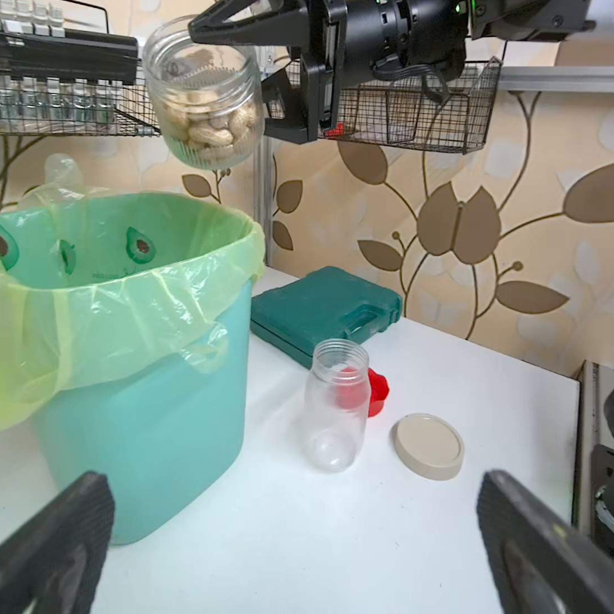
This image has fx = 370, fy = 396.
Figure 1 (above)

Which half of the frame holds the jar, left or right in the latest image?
left

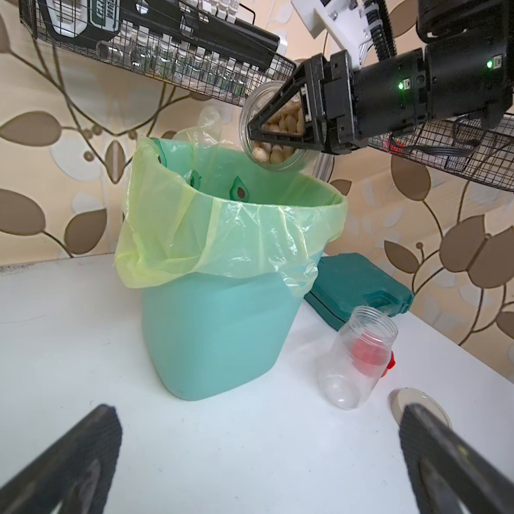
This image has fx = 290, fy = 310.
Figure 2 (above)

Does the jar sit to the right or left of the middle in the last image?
right

